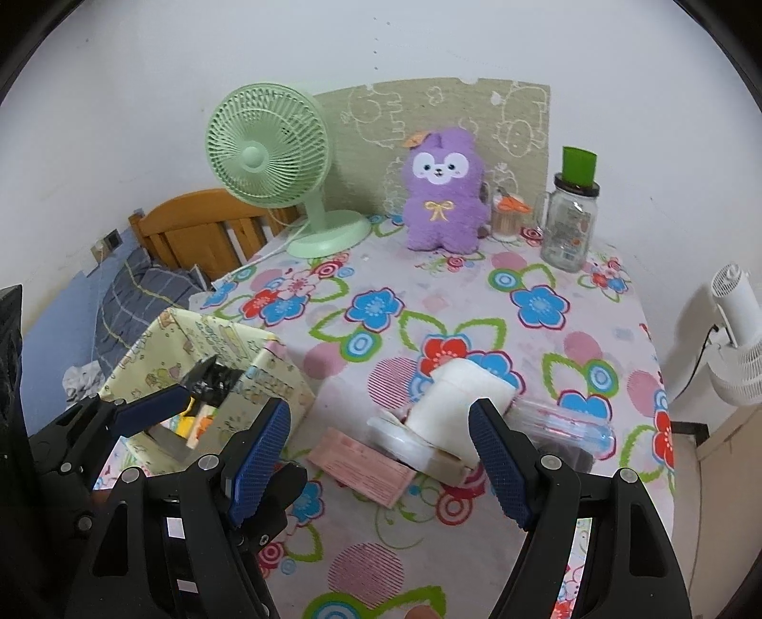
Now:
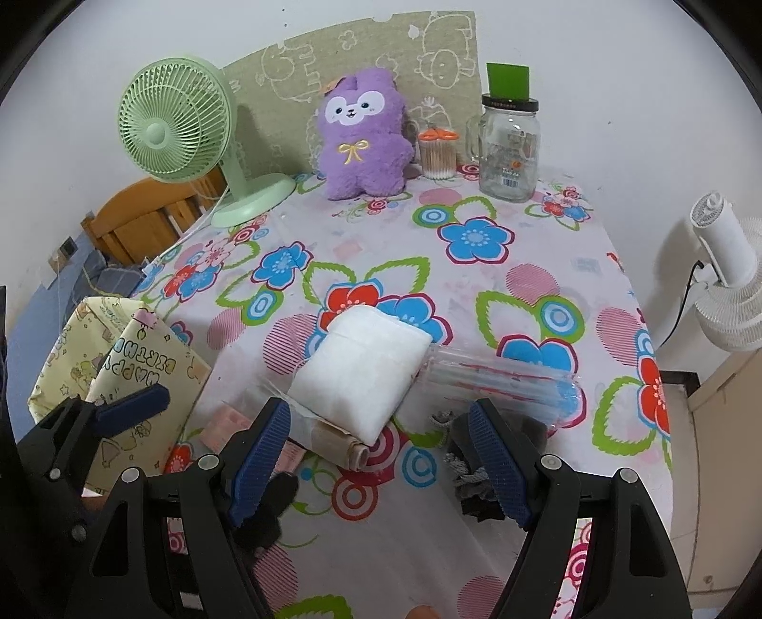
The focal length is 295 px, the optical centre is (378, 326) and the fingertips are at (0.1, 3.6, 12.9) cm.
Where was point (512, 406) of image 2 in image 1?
[570, 442]
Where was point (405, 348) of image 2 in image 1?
[496, 395]
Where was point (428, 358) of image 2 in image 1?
[511, 404]
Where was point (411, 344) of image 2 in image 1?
[500, 392]
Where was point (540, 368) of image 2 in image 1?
[587, 416]
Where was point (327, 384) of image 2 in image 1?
[441, 420]
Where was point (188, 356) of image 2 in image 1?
[301, 385]
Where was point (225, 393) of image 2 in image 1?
[334, 420]
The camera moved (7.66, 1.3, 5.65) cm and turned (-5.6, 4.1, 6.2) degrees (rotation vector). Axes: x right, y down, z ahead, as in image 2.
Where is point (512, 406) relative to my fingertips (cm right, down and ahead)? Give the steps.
Match in image 1: (570, 442)
Lens distortion: too large to triangulate
Depth by eye ≈ 15.8 cm
Right of the camera ≈ 8.0 cm
Down from the camera ≈ 4.8 cm
Offset = (right, down, depth) - fingertips = (8.0, 4.8, 15.8) - (0.1, 3.6, 12.9) = (7.9, 1.2, 2.9) cm
Between the fingers? no
